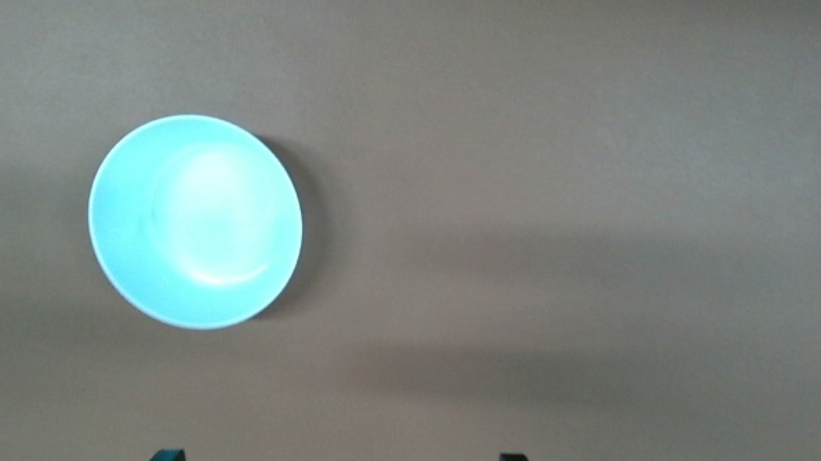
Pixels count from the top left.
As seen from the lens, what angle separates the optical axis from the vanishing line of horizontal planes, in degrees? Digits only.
83

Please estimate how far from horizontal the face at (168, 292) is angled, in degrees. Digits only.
66

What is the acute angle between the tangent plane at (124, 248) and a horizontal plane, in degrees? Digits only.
64

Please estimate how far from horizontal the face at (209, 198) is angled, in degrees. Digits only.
2

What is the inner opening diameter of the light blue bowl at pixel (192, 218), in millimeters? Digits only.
108

